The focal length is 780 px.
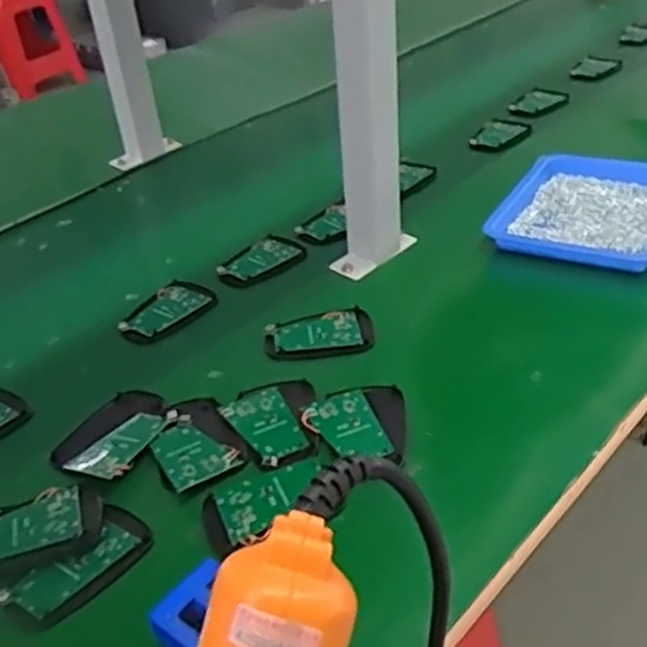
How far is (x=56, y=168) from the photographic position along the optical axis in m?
1.362

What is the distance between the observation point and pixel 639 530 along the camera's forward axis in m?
1.322

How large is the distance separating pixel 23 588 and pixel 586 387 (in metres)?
0.633

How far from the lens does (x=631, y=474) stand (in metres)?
1.403

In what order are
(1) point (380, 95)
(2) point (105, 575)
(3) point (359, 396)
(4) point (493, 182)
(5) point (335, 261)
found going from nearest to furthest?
1. (2) point (105, 575)
2. (3) point (359, 396)
3. (1) point (380, 95)
4. (5) point (335, 261)
5. (4) point (493, 182)

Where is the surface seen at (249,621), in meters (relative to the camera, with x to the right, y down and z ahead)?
(-0.019, 0.077, 0.206)

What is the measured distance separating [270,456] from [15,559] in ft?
0.607

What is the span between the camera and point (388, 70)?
72.9 centimetres

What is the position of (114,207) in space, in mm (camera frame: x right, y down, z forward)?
(-280, -156, 1049)

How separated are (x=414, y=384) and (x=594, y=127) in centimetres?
48.6

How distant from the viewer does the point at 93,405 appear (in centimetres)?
66.9

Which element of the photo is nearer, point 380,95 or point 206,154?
point 380,95

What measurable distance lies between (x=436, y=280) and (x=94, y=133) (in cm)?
83.0

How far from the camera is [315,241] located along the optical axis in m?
0.884

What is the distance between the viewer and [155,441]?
2.002ft

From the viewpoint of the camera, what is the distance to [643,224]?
0.819 metres

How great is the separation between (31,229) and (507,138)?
647 millimetres

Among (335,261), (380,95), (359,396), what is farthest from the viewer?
(335,261)

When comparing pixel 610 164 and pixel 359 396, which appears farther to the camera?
pixel 610 164

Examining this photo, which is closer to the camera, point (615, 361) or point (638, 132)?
point (615, 361)

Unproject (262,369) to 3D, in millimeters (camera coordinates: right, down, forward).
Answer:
(-54, 41, 699)

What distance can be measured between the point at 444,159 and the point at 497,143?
87 mm

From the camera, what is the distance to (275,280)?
0.834 meters
